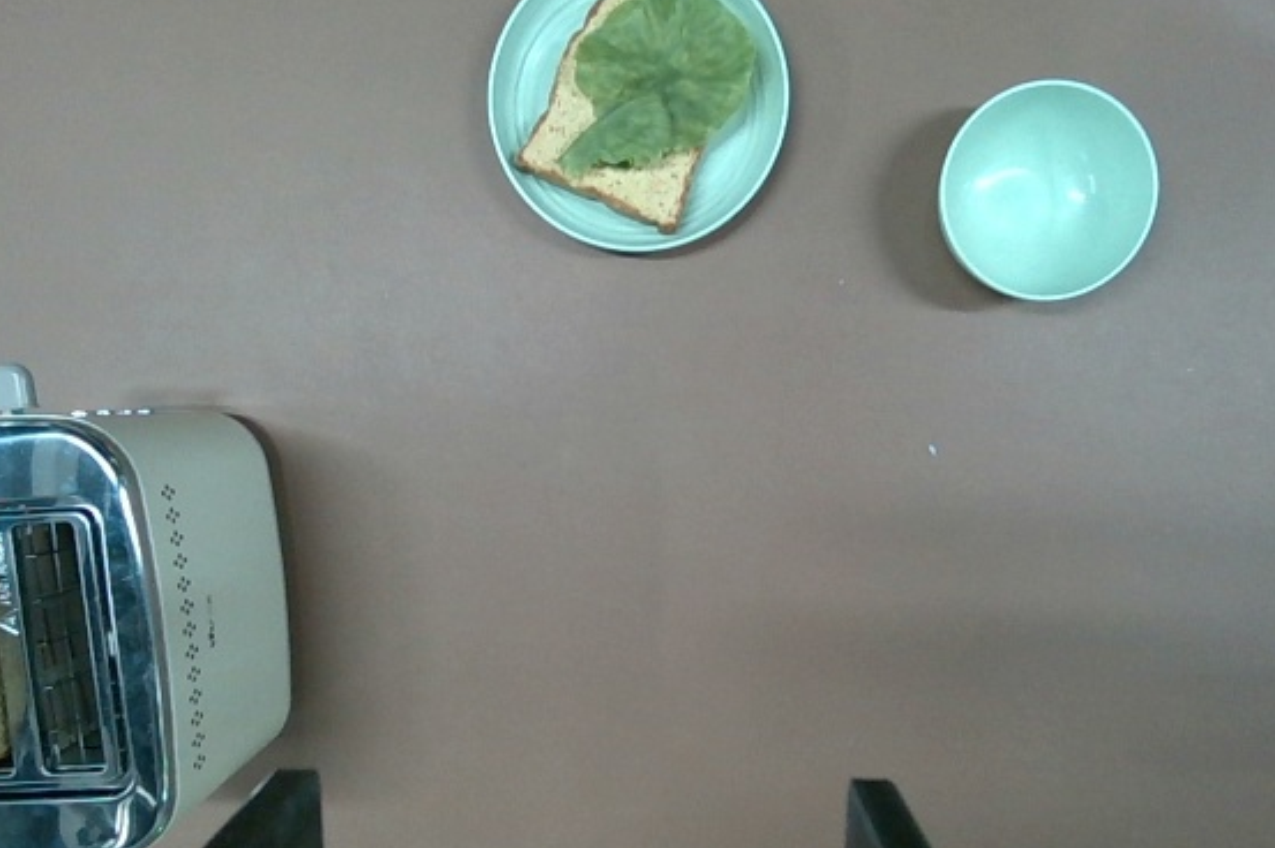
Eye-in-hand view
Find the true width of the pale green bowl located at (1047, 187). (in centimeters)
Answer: 13.5 cm
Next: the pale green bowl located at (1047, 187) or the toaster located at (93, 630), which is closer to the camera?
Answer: The toaster
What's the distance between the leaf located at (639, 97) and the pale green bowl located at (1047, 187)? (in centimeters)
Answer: 27.8 cm
